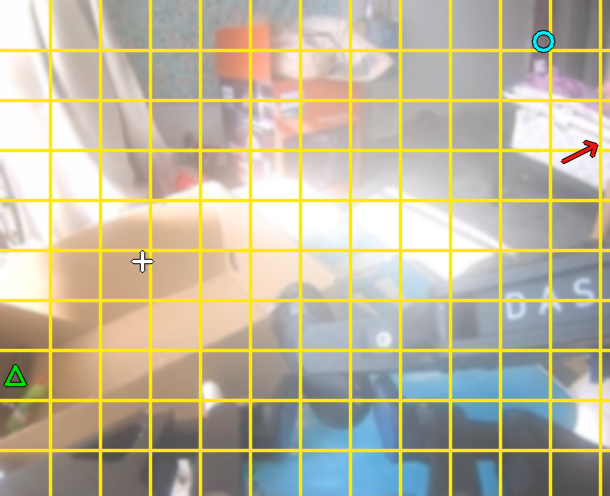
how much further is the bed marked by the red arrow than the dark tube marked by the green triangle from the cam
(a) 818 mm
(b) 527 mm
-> a
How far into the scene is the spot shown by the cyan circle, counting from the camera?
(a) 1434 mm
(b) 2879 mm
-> b
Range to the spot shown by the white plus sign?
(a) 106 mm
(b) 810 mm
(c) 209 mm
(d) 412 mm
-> d
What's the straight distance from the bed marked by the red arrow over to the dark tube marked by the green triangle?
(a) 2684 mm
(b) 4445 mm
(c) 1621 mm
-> c
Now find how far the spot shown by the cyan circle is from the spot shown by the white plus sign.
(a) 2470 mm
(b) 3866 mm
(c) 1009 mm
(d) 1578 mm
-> b
